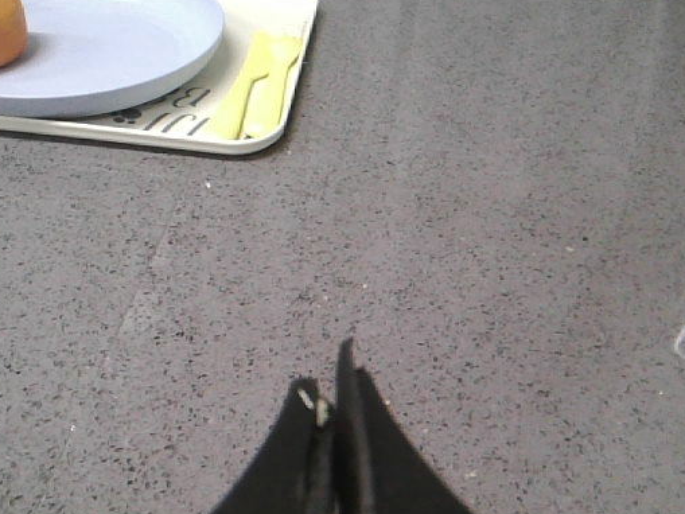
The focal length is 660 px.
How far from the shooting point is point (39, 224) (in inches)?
13.97

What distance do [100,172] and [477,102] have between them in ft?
0.889

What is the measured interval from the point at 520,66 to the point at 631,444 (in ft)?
1.130

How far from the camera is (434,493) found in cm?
7.8

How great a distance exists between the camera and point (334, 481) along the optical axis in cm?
9.7

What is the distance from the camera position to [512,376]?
0.308 metres

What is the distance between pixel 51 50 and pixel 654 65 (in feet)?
1.590

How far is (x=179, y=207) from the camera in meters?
0.374

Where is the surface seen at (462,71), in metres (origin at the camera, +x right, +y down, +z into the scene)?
(0.095, -0.146, 0.527)

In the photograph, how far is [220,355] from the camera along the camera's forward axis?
0.302 m

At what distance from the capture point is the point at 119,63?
497mm

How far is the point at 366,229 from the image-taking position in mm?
376

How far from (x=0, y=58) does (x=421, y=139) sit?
0.296 meters

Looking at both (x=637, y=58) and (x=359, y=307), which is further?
(x=637, y=58)

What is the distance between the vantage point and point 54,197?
373mm

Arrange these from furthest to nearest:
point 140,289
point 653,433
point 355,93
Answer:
point 355,93
point 140,289
point 653,433

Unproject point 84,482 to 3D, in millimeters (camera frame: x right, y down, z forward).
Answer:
(-99, 86, 254)

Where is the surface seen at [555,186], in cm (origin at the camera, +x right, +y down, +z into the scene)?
(13.3, -4.4, 42.1)

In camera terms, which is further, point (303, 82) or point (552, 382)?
point (303, 82)

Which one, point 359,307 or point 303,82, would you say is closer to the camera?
point 359,307

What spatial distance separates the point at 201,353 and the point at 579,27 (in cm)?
48.2

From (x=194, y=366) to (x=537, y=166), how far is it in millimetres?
262

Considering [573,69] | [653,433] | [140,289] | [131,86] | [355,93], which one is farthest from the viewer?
[573,69]
